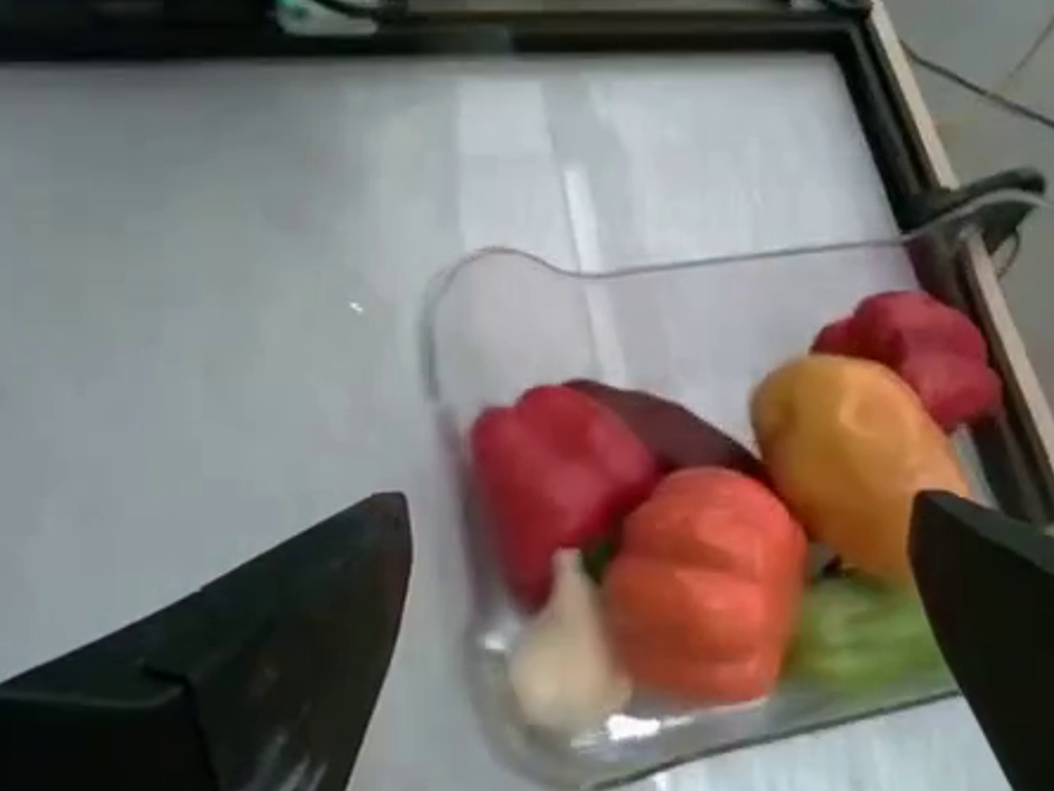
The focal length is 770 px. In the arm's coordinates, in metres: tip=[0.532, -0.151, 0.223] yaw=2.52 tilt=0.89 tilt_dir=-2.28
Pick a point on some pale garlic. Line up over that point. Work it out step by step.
Pale garlic: at (562, 642)
Going straight down, the gripper lands at: (565, 708)
Offset right in the picture ~ -0.003 m
Offset up in the picture ~ 0.018 m
Picture right, in the arm's axes = (cos(yaw), sin(yaw)) = (cos(2.52), sin(2.52)) = (-0.813, 0.582)
Picture up, in the arm's axes = (-sin(yaw), cos(yaw)) = (-0.582, -0.813)
Move = offset right * picture right + offset up * picture up = -0.003 * (-0.813, 0.582) + 0.018 * (-0.582, -0.813) = (-0.008, -0.016) m
Target = tip + move = (0.532, -0.151) + (-0.008, -0.016) = (0.524, -0.167) m
Length of the move = sqrt((-0.008)**2 + (-0.016)**2) = 0.018 m
Lined up already (within 0.02 m)? 0.018 < 0.02, so yes
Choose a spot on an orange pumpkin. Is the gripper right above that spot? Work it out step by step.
Orange pumpkin: at (704, 588)
Going straight down, the gripper lands at: (565, 708)
Offset right in the picture ~ 0.038 m
Offset up in the picture ~ 0.028 m
Picture right, in the arm's axes = (cos(yaw), sin(yaw)) = (cos(2.52), sin(2.52)) = (-0.813, 0.582)
Picture up, in the arm's axes = (-sin(yaw), cos(yaw)) = (-0.582, -0.813)
Move = offset right * picture right + offset up * picture up = 0.038 * (-0.813, 0.582) + 0.028 * (-0.582, -0.813) = (-0.047, -0.001) m
Target = tip + move = (0.532, -0.151) + (-0.047, -0.001) = (0.485, -0.152) m
Length of the move = sqrt((-0.047)**2 + (-0.001)**2) = 0.047 m
Lined up (within 0.02 m)? 0.047 >= 0.02, so no
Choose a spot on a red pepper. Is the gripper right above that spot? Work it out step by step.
Red pepper: at (550, 479)
Going straight down, the gripper lands at: (565, 708)
Offset right in the picture ~ -0.009 m
Offset up in the picture ~ 0.067 m
Picture right, in the arm's axes = (cos(yaw), sin(yaw)) = (cos(2.52), sin(2.52)) = (-0.813, 0.582)
Picture up, in the arm's axes = (-sin(yaw), cos(yaw)) = (-0.582, -0.813)
Move = offset right * picture right + offset up * picture up = -0.009 * (-0.813, 0.582) + 0.067 * (-0.582, -0.813) = (-0.032, -0.060) m
Target = tip + move = (0.532, -0.151) + (-0.032, -0.060) = (0.500, -0.211) m
Length of the move = sqrt((-0.032)**2 + (-0.060)**2) = 0.068 m
Lined up (within 0.02 m)? 0.068 >= 0.02, so no
